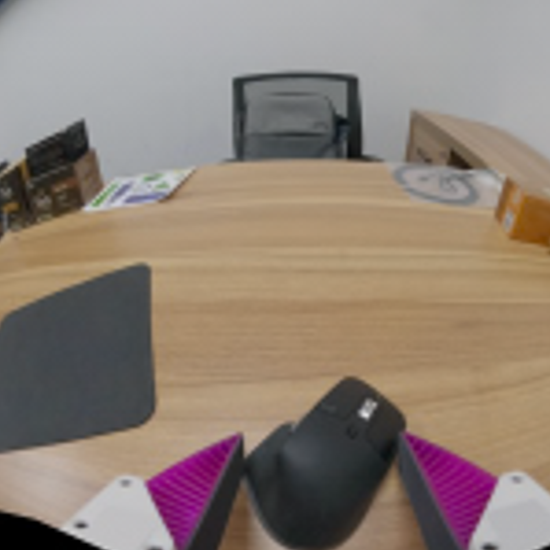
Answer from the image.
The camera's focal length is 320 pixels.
Please report the distance between the lens and the spot at (153, 223). [centimetres] Reply in plain English.
The spot at (153, 223) appears at a camera distance of 44.6 cm.
Please report the distance between the lens and the spot at (105, 105). [centimetres] Reply in plain English.
The spot at (105, 105) appears at a camera distance of 147.8 cm.
Please report the distance between the lens and the spot at (278, 167). [centimetres] Reply in plain English.
The spot at (278, 167) appears at a camera distance of 57.2 cm.
Please report the distance between the lens and the spot at (422, 433). [centimetres] Reply in plain English.
The spot at (422, 433) appears at a camera distance of 19.0 cm.
Please report the distance between the lens and the spot at (337, 186). [centimetres] Reply in plain English.
The spot at (337, 186) appears at a camera distance of 49.5 cm.
Please report the distance between the lens and the spot at (97, 138). [centimetres] Reply in plain English.
The spot at (97, 138) appears at a camera distance of 161.2 cm.
Please report the distance between the lens and the spot at (352, 179). [centimetres] Reply in plain English.
The camera depth at the spot at (352, 179) is 51.9 cm.
